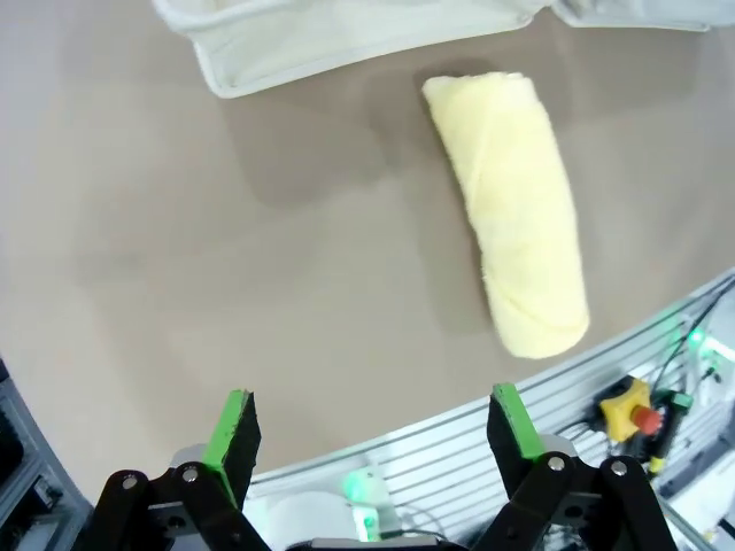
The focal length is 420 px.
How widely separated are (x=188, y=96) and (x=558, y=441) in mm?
324

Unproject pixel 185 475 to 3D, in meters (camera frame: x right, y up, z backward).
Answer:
(-0.047, -0.050, -0.092)

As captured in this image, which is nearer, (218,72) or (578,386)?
(218,72)

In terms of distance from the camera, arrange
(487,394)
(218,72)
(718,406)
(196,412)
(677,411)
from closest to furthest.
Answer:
(218,72)
(196,412)
(487,394)
(677,411)
(718,406)

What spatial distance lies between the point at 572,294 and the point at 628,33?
11.84 inches

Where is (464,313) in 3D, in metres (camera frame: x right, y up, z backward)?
(0.084, -0.027, -0.352)

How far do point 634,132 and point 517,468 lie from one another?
15.36 inches

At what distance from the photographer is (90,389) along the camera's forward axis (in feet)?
1.03

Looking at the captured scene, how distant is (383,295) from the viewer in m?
0.34

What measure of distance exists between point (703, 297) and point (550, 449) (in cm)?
74.6

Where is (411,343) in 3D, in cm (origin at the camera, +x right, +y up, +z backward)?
(3.8, -5.2, -35.0)

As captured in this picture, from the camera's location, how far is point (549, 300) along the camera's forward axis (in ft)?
0.93

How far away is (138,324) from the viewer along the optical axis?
311 mm

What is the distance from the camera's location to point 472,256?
0.34m

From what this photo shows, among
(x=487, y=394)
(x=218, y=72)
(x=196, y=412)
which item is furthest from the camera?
(x=487, y=394)

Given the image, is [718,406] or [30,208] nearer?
[30,208]

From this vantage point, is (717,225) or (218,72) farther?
(717,225)

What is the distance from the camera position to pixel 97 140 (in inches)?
10.83

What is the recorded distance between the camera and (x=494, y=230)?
0.29m

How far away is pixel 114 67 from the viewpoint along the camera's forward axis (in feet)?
0.87

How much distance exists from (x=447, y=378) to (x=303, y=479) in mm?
291

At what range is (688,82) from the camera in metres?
0.34

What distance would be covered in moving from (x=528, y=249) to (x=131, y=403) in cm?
35.4
